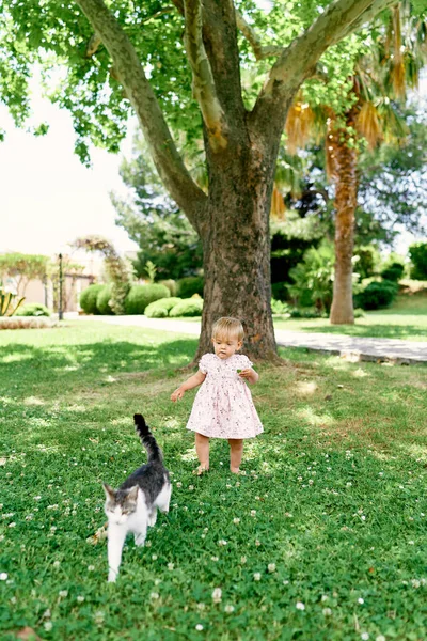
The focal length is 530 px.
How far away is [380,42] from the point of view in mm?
13609

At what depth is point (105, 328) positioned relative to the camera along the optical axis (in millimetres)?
17828

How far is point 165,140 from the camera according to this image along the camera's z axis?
7922 mm

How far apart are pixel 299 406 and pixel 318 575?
11.7 feet

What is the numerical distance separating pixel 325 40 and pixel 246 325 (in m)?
4.05

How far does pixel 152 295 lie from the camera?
2848cm

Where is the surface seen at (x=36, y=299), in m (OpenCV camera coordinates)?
(-12.40, -1.46, 37.38)

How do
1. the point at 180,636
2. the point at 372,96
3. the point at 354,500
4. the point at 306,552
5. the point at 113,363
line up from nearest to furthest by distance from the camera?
the point at 180,636 < the point at 306,552 < the point at 354,500 < the point at 113,363 < the point at 372,96

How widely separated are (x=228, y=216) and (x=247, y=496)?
185 inches

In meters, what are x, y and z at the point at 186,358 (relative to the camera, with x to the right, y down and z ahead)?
(-0.50, 0.70, 9.81)

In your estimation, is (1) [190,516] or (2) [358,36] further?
(2) [358,36]

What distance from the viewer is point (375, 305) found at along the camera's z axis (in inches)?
1041

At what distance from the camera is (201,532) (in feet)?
10.5

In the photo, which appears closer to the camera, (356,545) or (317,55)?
(356,545)

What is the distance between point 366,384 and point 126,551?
16.4ft

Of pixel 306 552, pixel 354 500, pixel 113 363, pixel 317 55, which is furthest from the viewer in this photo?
pixel 113 363

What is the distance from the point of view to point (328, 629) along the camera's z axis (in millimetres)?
2295

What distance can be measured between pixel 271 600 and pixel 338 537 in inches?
32.7

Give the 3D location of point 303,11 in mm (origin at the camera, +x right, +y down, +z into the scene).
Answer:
(1585, -5431, 9359)

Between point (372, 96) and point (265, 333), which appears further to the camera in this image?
point (372, 96)

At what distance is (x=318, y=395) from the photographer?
6586mm

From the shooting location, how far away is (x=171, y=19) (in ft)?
32.6

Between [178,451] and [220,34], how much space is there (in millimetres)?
6046
